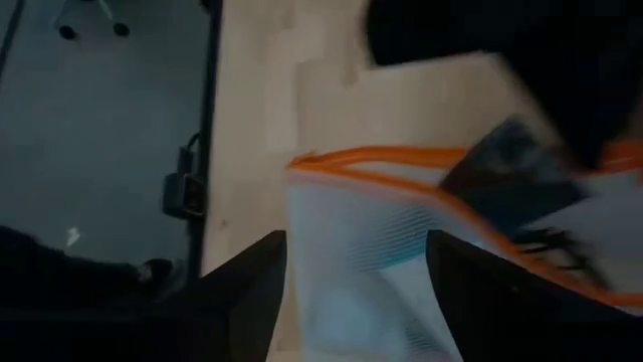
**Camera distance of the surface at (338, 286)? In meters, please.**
0.33 m

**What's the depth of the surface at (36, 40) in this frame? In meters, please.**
1.86 m

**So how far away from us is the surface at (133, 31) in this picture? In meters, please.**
1.73 m

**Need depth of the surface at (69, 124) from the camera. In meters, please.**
1.62 m

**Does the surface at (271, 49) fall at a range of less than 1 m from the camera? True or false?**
true

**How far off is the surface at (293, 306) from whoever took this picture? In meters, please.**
0.35 m

